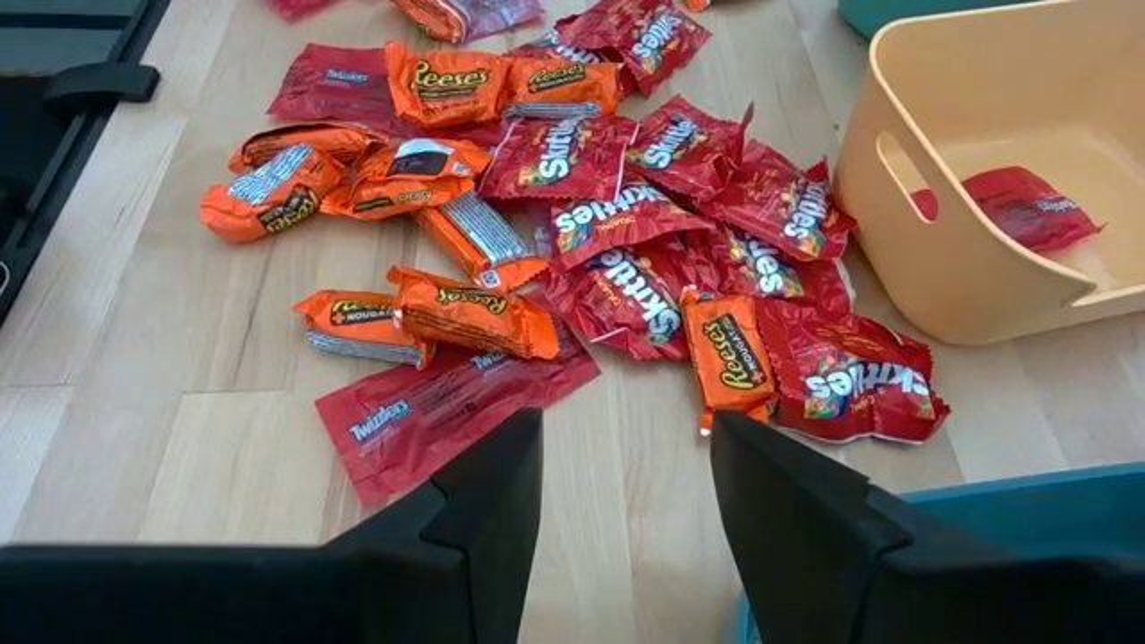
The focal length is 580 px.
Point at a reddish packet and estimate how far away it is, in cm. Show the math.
Position in the image: (852, 367)
Edges: (772, 364), (939, 397)
Size in pixels = √((939 − 772)² + (397 − 364)²) = 170 px
Physical size ≈ 6.9 cm
Distance from the camera = focal length × physical size ÷ size in pixels = 580 × 6.9 ÷ 170 = 23.5 cm
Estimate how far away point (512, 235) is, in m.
0.283
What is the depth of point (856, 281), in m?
0.285
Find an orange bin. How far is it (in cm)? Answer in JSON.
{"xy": [1004, 86], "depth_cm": 30.2}
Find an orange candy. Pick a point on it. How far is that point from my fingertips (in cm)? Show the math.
Where the fingertips would meet: at (631, 424), depth ≈ 10.9 cm
Orange candy: at (455, 313), depth ≈ 23.9 cm
Forward = object depth − fingertip depth = 23.9 − 10.9 = 13.0 cm
Right of the fingertips ≈ -6.0 cm
Down from the fingertips ≈ -2.3 cm
Straight-line distance = √(forward² + right² + down²) = √(13.0² + (-6.0)² + (-2.3)²) = 14.5 cm
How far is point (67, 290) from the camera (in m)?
0.273
